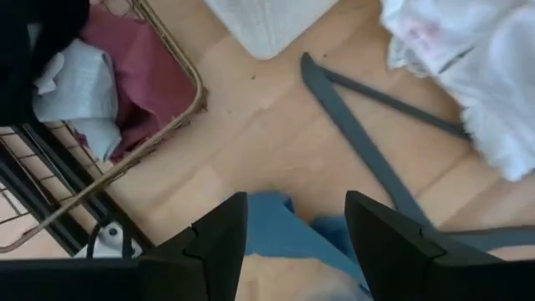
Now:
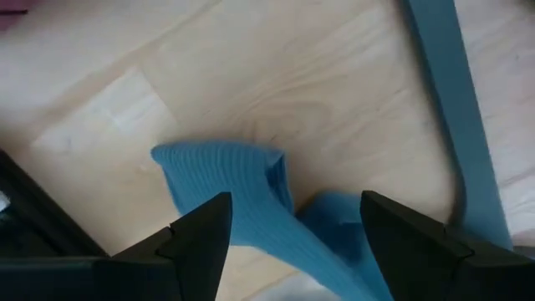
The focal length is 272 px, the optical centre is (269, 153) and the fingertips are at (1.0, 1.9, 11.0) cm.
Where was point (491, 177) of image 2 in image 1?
[406, 192]
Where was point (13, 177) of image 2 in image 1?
[142, 238]
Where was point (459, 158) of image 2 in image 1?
[383, 182]
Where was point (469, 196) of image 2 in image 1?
[398, 205]
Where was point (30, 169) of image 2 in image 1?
[148, 232]
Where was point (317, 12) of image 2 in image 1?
[294, 123]
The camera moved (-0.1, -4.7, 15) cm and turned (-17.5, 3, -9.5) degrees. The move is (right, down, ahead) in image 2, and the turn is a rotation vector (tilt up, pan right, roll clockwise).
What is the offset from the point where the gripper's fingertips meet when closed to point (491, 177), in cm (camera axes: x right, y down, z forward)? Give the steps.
Same point in image 1: (406, 192)
Lens distortion: small
Without the rotation = (406, 192) rotated by (17.5, -3, 9.5) degrees = (386, 129)
Shift in x = 386 - 491 = -105 px
Pixels from centre = 386 - 269 = 117 px
Depth = (focal length · move right - pixels from centre · move ahead) / shift = (272 · (-0.1) - 117 · 15) / (-105) = (-27.2 - 1755) / (-105) = -1782.2 / (-105) = 17.0 cm
Right of the camera ≈ 14.1 cm
Down from the camera ≈ 1.5 cm
Offset = (right, down, depth) - fingertips = (14.1, 1.5, 17.0) - (1.0, 1.9, 11.0) = (13.1, -0.4, 6.0) cm
Would closing now pinch that exact spot? no
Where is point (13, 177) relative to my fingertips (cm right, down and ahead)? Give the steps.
Same point in image 1: (142, 238)
Lens distortion: small
Without the rotation = (142, 238) rotated by (17.5, -3, 9.5) degrees = (124, 131)
Shift in x = 124 - 13 = 111 px
Pixels from centre = 124 - 269 = -145 px
Depth = (focal length · move right - pixels from centre · move ahead) / shift = (272 · (-0.1) - (-145) · 15) / 111 = (-27.2 - (-2175)) / 111 = 2147.8 / 111 = 19.3 cm
Right of the camera ≈ -18.4 cm
Down from the camera ≈ 1.7 cm
Offset = (right, down, depth) - fingertips = (-18.4, 1.7, 19.3) - (1.0, 1.9, 11.0) = (-19.4, -0.2, 8.3) cm
Would closing now pinch that exact spot? no
